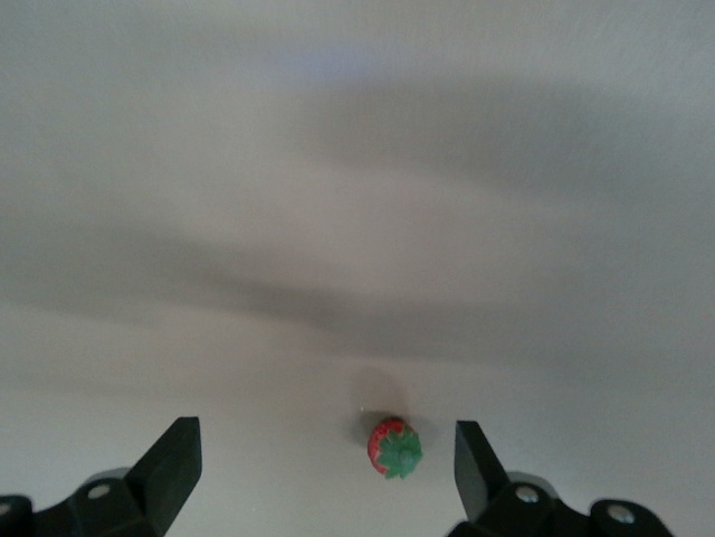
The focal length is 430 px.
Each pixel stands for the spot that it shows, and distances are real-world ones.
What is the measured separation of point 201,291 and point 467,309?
0.138 m

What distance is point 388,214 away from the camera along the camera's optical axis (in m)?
0.202

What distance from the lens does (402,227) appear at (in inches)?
8.10

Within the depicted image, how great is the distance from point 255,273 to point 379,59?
11.4 cm

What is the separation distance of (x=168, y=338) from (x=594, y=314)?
231 mm

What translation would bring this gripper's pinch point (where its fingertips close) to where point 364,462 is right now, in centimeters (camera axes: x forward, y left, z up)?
(12.0, -1.4, -6.7)

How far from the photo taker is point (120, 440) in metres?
0.274

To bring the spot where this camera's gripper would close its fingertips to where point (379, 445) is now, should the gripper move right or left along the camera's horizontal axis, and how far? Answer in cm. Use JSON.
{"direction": "right", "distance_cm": 2.2}

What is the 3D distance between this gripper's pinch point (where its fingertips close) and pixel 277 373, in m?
0.092

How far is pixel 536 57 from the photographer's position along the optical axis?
0.171 metres

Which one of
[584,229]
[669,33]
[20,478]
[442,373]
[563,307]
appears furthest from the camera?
[20,478]

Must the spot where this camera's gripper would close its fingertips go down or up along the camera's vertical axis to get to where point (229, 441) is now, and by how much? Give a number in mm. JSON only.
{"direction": "down", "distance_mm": 49}

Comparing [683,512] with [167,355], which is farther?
[683,512]

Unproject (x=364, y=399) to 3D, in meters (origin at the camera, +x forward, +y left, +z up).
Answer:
(0.258, -0.003, -0.077)

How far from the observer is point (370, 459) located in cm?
26.3

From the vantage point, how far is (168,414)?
0.864ft

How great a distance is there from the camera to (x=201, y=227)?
0.205 metres

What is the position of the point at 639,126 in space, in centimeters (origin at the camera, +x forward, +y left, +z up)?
(18.3, -12.0, 6.1)

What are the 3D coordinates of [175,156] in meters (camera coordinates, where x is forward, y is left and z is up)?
(0.189, 0.081, 0.050)

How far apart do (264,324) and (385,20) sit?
0.155 m

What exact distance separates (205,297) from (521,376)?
0.182 metres

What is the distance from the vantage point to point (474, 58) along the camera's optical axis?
17.1 centimetres

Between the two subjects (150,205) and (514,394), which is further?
(514,394)

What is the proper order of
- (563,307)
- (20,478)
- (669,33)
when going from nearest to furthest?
(669,33) < (563,307) < (20,478)

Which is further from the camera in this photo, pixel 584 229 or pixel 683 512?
pixel 683 512

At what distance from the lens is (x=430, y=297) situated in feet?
0.734

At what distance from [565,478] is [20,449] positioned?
0.360 meters
